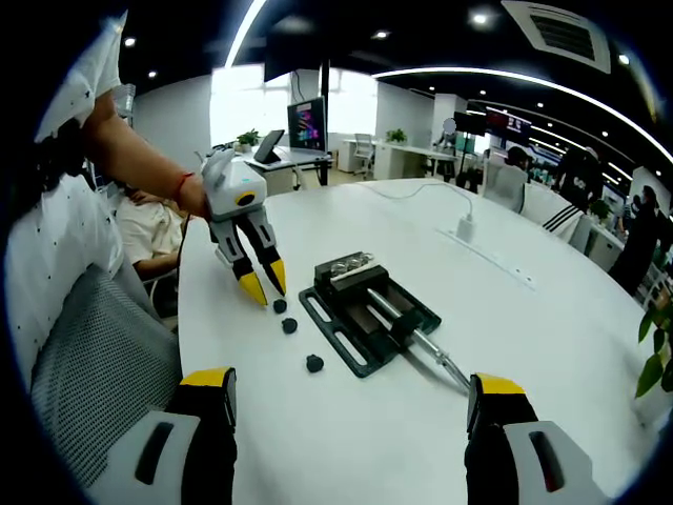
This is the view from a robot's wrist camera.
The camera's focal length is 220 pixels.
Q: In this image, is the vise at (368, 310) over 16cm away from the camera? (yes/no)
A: yes
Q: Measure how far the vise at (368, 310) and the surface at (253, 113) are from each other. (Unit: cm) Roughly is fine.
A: approximately 452cm
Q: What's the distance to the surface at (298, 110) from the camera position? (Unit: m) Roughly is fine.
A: approximately 0.78m
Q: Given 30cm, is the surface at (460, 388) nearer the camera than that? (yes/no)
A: yes
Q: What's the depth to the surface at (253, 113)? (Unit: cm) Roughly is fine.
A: approximately 319cm
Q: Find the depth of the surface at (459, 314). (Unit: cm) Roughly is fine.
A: approximately 29cm
